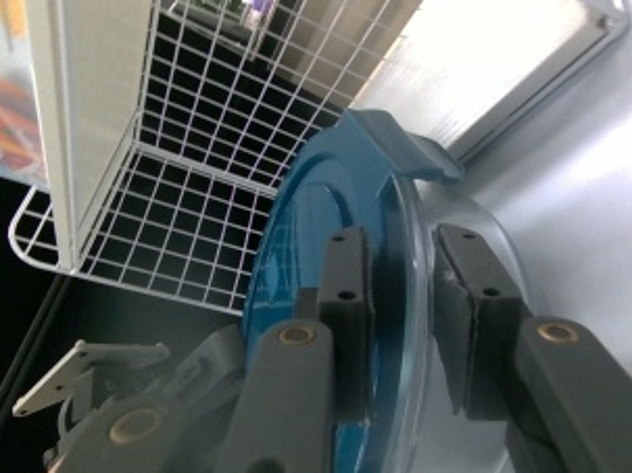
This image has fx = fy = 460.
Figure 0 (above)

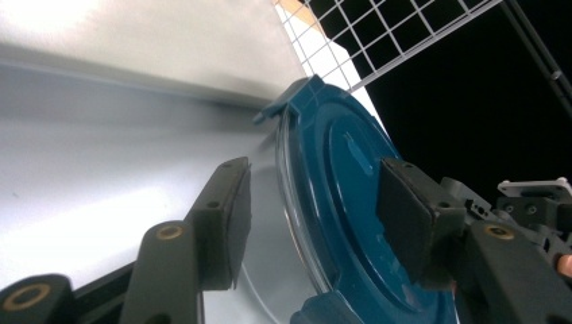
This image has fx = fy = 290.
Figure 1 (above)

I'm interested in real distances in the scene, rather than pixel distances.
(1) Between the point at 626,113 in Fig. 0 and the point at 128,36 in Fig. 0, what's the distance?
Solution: Somewhere around 0.309 m.
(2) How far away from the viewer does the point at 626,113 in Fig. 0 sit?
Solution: 0.134 m or so.
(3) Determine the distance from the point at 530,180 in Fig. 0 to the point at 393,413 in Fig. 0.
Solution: My estimate is 0.123 m.
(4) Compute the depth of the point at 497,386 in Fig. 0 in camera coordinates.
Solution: The camera is 0.073 m from the point at 497,386 in Fig. 0.
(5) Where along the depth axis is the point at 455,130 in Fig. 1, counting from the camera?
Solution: Its depth is about 0.999 m.
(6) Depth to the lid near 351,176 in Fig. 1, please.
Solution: It's roughly 0.132 m from the lens.
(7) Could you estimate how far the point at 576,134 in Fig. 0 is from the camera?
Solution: Maybe 0.152 m.
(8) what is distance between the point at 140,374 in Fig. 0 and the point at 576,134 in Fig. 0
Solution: They're about 0.277 m apart.
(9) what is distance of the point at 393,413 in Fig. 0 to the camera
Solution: 0.081 m, roughly.
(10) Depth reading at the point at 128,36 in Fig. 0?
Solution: 0.321 m from the camera.
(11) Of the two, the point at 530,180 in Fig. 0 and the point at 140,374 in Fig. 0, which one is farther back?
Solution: That would be the point at 140,374 in Fig. 0.
